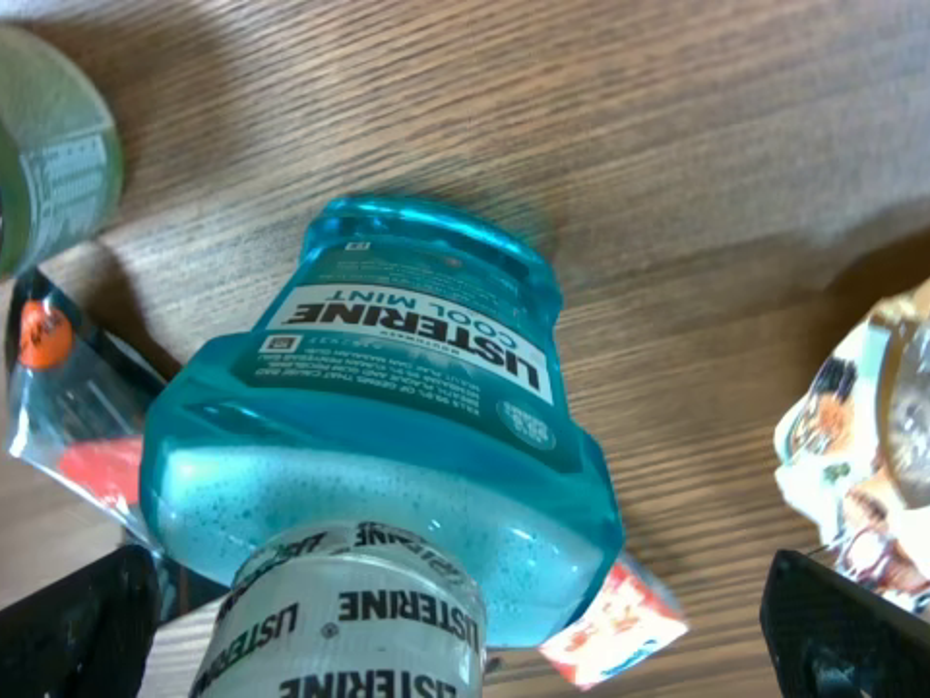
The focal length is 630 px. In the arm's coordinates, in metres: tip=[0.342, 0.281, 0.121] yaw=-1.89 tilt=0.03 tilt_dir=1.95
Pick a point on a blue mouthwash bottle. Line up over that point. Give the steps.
Blue mouthwash bottle: pixel (371, 415)
Where the gripper would land: (459, 569)
Error right in the picture ≈ -0.014 m
Error up in the picture ≈ 0.022 m
Picture right, in the arm's axes = (cos(yaw), sin(yaw)) = (cos(-1.89), sin(-1.89)) = (-0.314, -0.949)
Picture up, in the arm's axes = (-sin(yaw), cos(yaw)) = (0.949, -0.314)
Move = error right × picture right + error up × picture up = -0.014 × (-0.314, -0.949) + 0.022 × (0.949, -0.314) = (0.025, 0.006) m
New position = tip + move = (0.342, 0.281) + (0.025, 0.006) = (0.367, 0.287) m
Length of the move = √(0.025² + 0.006²) = 0.026 m
Lined up before moving (within 0.02 m)? 0.026 ≥ 0.02, so no
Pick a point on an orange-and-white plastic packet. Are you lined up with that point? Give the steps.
Orange-and-white plastic packet: pixel (632, 621)
Where the gripper would land: (459, 569)
Error right in the picture ≈ 0.064 m
Error up in the picture ≈ -0.127 m
Picture right, in the arm's axes = (cos(yaw), sin(yaw)) = (cos(-1.89), sin(-1.89)) = (-0.314, -0.949)
Picture up, in the arm's axes = (-sin(yaw), cos(yaw)) = (0.949, -0.314)
Move = error right × picture right + error up × picture up = 0.064 × (-0.314, -0.949) + (-0.127) × (0.949, -0.314) = (-0.141, -0.021) m
New position = tip + move = (0.342, 0.281) + (-0.141, -0.021) = (0.201, 0.260) m
Length of the move = √((-0.141)² + (-0.021)²) = 0.143 m
Lined up (within 0.02 m)? 0.143 ≥ 0.02, so no
